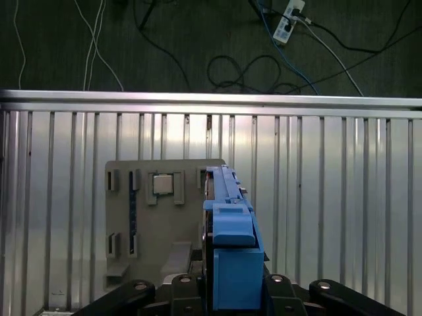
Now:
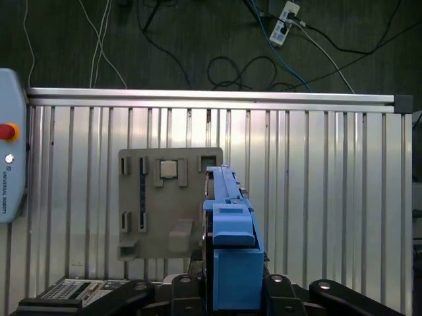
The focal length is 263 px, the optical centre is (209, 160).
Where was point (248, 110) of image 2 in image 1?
[255, 116]
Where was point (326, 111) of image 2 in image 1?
[343, 117]
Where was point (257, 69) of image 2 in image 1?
[260, 68]
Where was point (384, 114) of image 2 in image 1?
[410, 120]
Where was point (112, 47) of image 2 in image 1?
[107, 46]
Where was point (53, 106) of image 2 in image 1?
[30, 111]
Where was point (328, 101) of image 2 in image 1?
[345, 105]
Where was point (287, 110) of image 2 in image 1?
[300, 116]
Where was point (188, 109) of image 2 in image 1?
[186, 115]
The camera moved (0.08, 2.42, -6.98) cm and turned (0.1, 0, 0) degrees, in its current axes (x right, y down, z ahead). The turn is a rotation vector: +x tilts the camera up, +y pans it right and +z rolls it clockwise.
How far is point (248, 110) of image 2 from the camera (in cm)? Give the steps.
In image 1: (255, 116)
Lens distortion: small
With the camera's turn undone = (255, 116) rotated by (-0.1, 0, 0) degrees = (255, 116)
Parallax in x = 255 - 248 = 7 px, too small to triangulate
Estimated depth: about 53.8 cm
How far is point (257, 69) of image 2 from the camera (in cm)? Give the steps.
In image 1: (260, 68)
Lens distortion: small
With the camera's turn undone = (260, 68) rotated by (-0.1, 0, 0) degrees = (260, 69)
Parallax in x = 260 - 257 = 3 px, too small to triangulate
Estimated depth: about 138.9 cm
